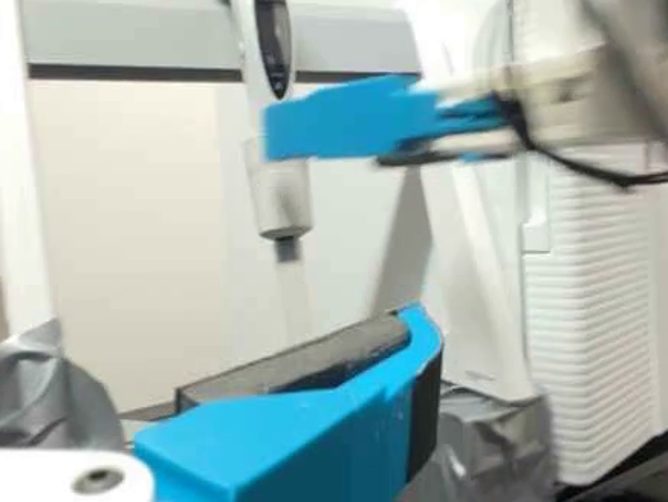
<question>Pick the farther one: the point at column 479, row 245 or the point at column 208, row 265.</question>
<answer>The point at column 208, row 265</answer>
<question>Depth to the point at column 421, row 224, please.</question>
<answer>534 millimeters</answer>
<question>Is the point at column 133, row 133 more in the foreground than the point at column 153, row 78?</question>
<answer>No</answer>
